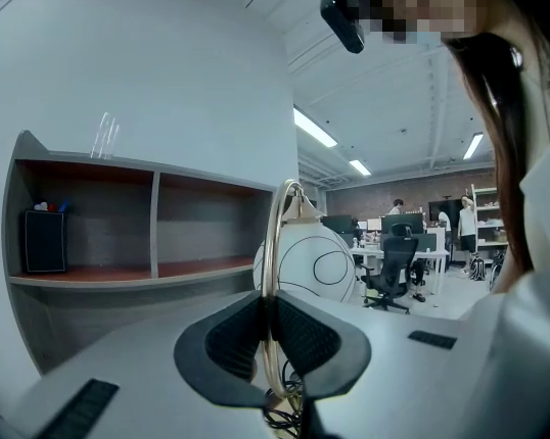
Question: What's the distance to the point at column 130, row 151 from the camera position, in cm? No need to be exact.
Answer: 28

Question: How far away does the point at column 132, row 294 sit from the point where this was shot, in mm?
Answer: 275

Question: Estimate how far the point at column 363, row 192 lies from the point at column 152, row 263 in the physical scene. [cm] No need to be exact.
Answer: 539

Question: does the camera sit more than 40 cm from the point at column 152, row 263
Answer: no

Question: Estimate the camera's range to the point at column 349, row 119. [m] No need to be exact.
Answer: 2.14

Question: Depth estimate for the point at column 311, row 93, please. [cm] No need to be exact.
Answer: 164

